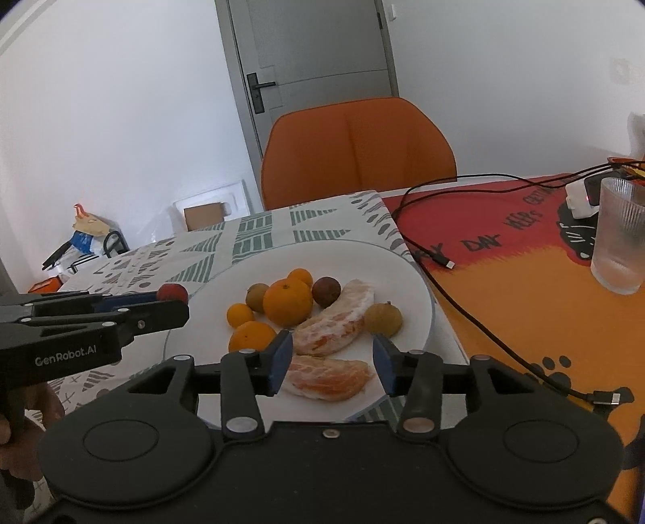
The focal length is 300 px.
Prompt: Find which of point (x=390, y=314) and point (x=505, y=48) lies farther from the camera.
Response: point (x=505, y=48)

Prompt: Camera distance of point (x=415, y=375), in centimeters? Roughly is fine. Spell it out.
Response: eight centimetres

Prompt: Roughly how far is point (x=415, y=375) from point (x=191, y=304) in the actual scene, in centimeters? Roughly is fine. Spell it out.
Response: twenty-two centimetres

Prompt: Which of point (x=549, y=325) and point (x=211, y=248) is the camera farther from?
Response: point (x=211, y=248)

